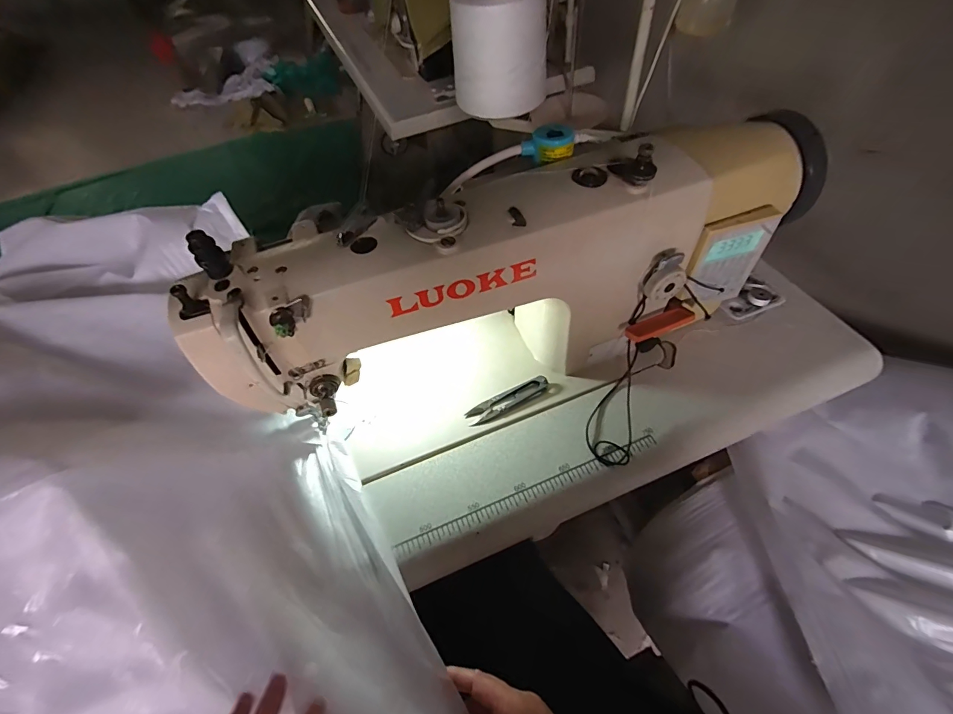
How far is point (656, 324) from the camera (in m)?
0.45
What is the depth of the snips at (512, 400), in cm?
47.9
